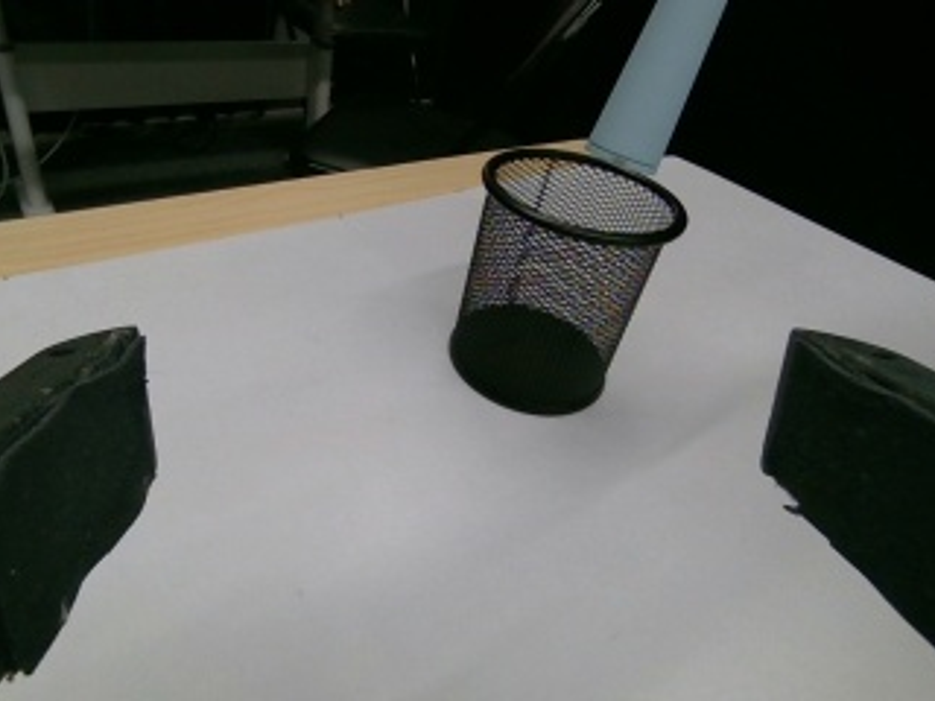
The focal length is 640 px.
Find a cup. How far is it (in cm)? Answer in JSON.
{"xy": [559, 276], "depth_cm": 26.1}
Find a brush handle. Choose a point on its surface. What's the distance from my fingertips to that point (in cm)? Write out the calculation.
Where the fingertips would meet: at (474, 362), depth ~ 11.2 cm
Brush handle: at (658, 80), depth ~ 23.6 cm
Forward = object depth - fingertip depth = 23.6 - 11.2 = 12.4 cm
Right of the fingertips ~ 8.0 cm
Down from the fingertips ~ -10.3 cm
Total distance = sqrt(forward**2 + right**2 + down**2) = sqrt(12.4**2 + 8.0**2 + (-10.3)**2) = 18.0 cm
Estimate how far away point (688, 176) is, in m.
0.603
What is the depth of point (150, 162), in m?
1.829
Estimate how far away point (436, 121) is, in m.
1.250
